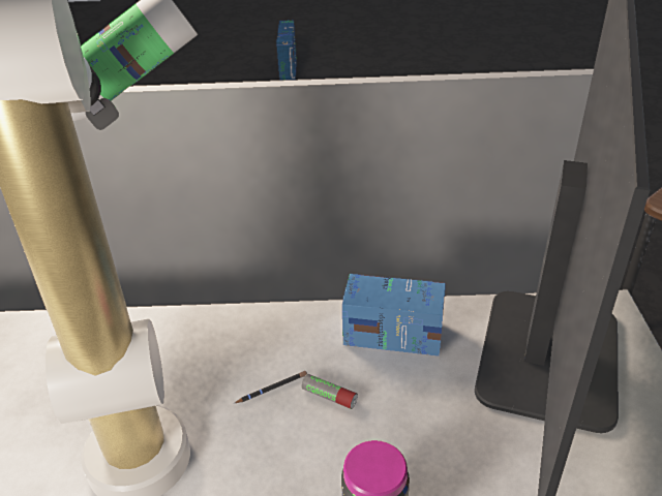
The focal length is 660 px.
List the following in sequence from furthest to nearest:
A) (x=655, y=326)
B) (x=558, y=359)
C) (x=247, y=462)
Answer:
(x=655, y=326), (x=247, y=462), (x=558, y=359)

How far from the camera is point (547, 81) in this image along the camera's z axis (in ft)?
3.508

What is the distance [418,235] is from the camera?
125.4 centimetres

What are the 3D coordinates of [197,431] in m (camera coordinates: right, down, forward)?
(-0.163, 0.223, 0.802)

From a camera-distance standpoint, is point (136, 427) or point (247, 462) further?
point (247, 462)

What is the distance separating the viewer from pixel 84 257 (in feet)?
1.853

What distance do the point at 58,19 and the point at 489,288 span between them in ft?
3.423

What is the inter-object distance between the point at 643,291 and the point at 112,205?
67.80 inches

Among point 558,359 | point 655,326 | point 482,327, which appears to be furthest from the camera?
point 655,326

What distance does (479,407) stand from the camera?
0.817m

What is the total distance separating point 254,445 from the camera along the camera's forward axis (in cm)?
78.3

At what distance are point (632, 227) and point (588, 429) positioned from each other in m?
0.466

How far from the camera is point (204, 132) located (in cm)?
111.6

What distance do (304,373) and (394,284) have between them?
0.168m

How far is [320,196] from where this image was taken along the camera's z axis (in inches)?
47.16

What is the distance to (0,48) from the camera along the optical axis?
1.462 feet

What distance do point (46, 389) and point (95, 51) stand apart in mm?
444

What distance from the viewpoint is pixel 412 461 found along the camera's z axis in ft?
2.491

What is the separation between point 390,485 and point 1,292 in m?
1.010

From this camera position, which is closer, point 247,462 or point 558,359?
point 558,359

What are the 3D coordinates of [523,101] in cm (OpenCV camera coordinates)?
(31.8, -24.1, 109.1)

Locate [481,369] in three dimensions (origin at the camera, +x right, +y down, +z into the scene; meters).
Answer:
(0.194, 0.157, 0.853)
